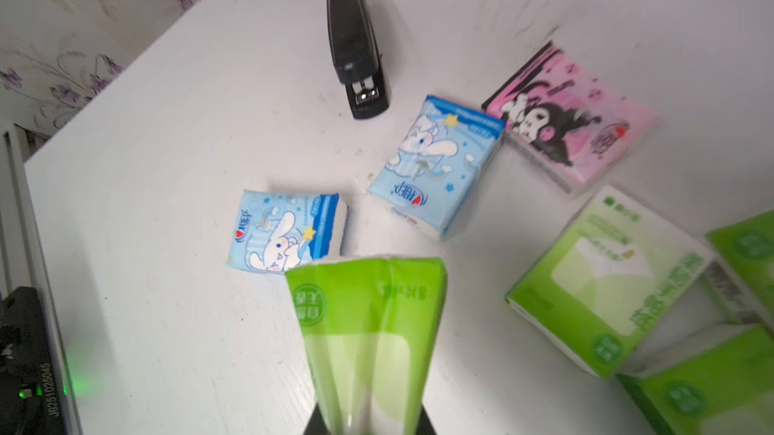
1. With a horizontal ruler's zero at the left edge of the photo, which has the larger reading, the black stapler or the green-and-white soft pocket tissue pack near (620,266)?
the green-and-white soft pocket tissue pack
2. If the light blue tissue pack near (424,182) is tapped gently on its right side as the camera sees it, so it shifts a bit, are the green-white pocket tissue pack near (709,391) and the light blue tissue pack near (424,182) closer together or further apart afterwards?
further apart
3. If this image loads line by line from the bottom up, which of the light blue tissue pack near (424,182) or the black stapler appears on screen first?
the light blue tissue pack
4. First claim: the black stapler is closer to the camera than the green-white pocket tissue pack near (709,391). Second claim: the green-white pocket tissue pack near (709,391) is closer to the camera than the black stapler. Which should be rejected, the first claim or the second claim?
the first claim
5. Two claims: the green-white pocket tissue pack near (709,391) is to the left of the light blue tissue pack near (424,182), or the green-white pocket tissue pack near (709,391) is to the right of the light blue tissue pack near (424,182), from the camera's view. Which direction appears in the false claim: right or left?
left
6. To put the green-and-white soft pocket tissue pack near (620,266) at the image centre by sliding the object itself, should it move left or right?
left
